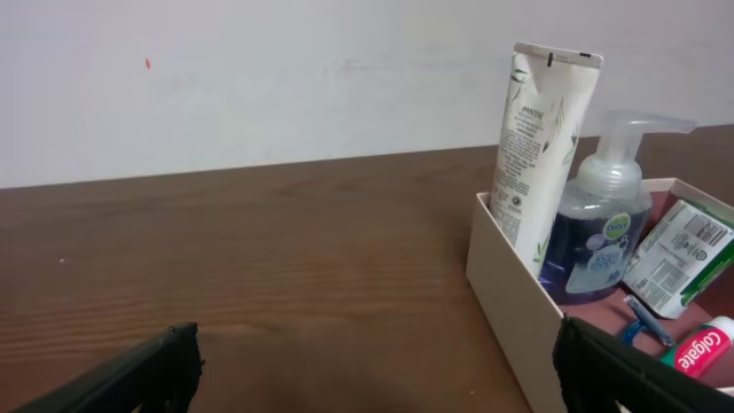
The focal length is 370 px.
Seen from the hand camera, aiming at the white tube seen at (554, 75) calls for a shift up.
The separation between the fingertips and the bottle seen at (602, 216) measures two hundred fifty-five millimetres.
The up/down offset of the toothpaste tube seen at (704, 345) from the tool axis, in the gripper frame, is one hundred thirty-three millimetres down.
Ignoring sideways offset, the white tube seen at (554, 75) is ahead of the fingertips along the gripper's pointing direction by one hundred seventy-six millimetres.
